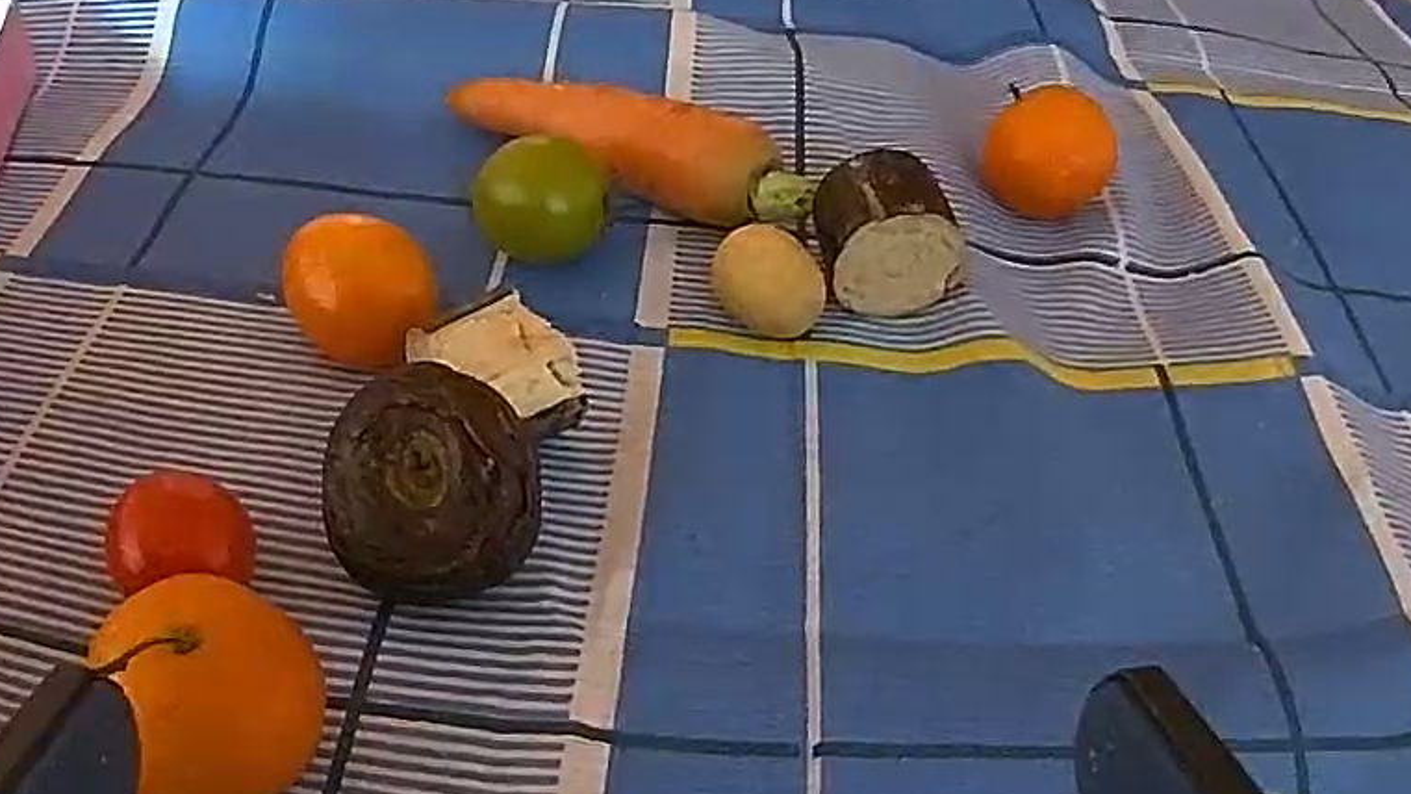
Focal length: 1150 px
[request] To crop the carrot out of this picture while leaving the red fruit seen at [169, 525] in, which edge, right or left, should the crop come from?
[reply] Right.
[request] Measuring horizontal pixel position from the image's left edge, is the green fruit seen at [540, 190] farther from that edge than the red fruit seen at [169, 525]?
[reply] Yes.
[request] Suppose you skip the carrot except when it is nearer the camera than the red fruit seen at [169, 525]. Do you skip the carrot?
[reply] Yes.
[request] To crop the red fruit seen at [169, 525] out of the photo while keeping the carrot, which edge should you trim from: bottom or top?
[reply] Bottom.
